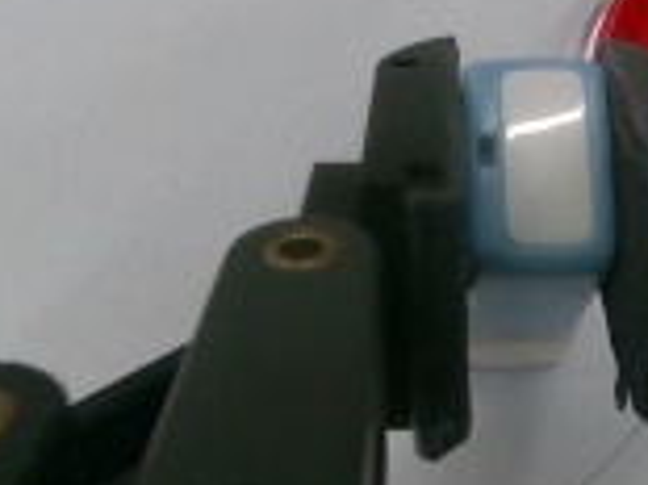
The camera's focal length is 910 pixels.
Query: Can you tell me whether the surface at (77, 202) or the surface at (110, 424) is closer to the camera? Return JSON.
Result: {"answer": "surface at (110, 424)"}
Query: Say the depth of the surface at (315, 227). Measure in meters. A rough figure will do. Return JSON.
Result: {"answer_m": 0.08}
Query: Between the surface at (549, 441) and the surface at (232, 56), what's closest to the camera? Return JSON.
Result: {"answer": "surface at (549, 441)"}
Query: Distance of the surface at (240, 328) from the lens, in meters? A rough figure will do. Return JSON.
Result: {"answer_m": 0.07}
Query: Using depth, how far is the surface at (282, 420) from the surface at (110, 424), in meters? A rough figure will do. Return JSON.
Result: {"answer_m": 0.02}
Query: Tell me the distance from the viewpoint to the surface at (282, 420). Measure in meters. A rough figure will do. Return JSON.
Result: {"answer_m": 0.06}
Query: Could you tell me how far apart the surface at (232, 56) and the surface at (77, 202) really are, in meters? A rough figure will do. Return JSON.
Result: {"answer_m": 0.04}
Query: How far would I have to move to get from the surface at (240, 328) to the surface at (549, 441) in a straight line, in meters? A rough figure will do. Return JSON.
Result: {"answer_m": 0.09}
